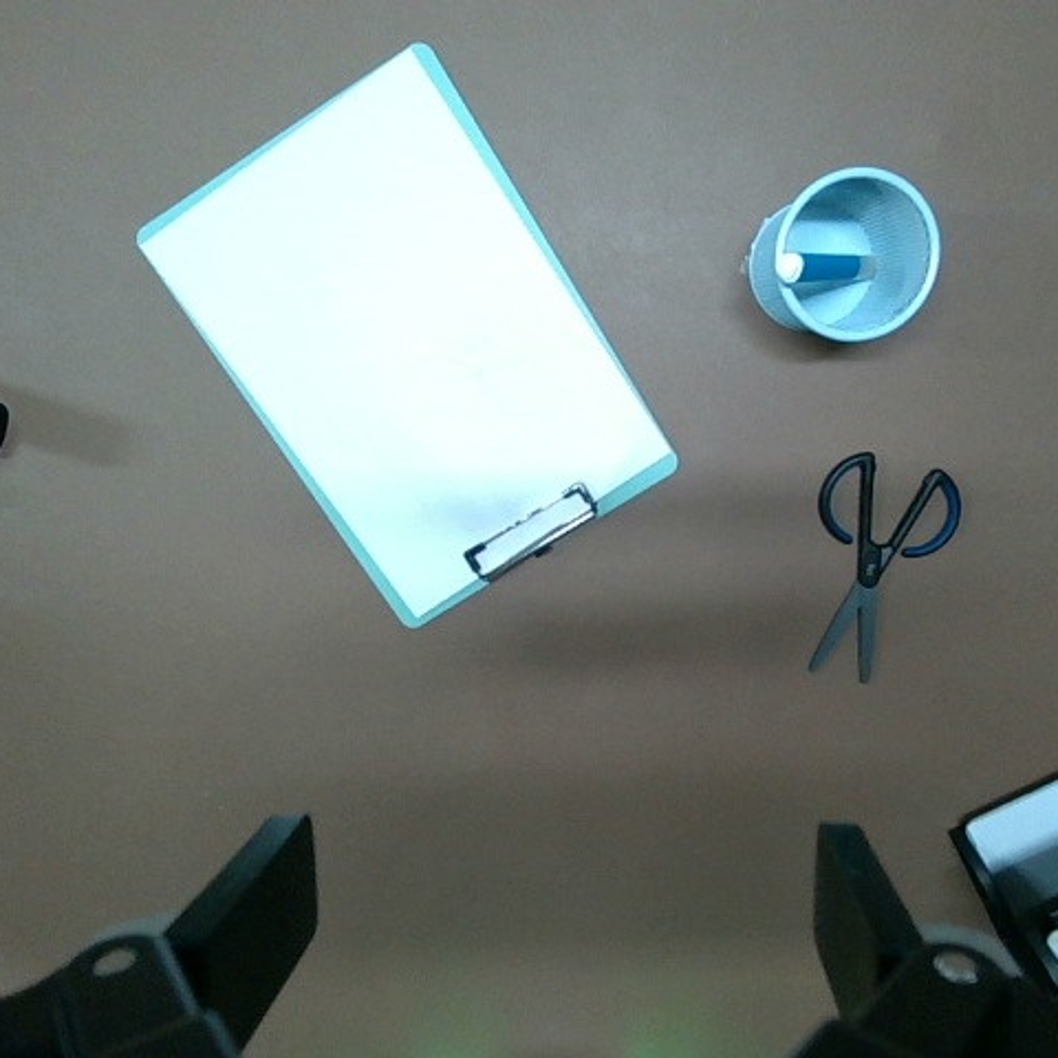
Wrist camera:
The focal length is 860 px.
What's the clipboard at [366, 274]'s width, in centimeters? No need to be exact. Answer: Around 22 centimeters across.
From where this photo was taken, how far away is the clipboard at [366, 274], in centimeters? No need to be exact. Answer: 54 centimeters.
